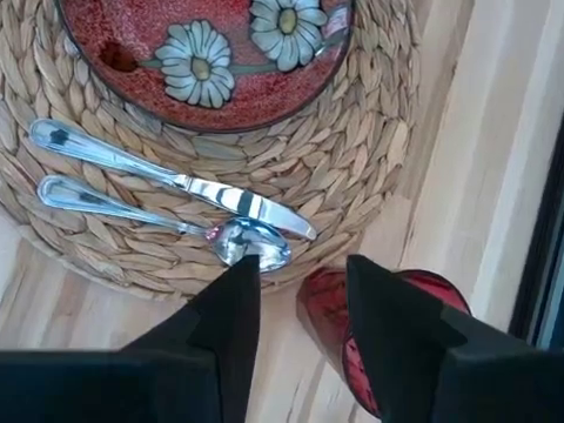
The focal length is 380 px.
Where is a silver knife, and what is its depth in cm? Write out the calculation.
Position in the image: (54, 135)
Opposite edges: (31, 127), (310, 223)
Size in the image = √((310 − 31)² + (223 − 127)²) = 295 px
Physical size ≈ 21.0 cm
Distance = focal length × physical size ÷ size in the image = 380 × 21.0 ÷ 295 = 27.1 cm
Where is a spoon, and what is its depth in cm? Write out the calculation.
Position in the image: (242, 236)
Opposite edges: (38, 196), (290, 253)
Size in the image = √((290 − 38)² + (253 − 196)²) = 258 px
Physical size ≈ 17.8 cm
Distance = focal length × physical size ÷ size in the image = 380 × 17.8 ÷ 258 = 26.2 cm
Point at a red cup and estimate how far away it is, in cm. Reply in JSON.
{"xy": [321, 297], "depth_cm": 26.2}
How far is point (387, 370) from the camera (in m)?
0.078
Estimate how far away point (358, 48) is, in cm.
32.1
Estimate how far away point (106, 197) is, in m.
0.270
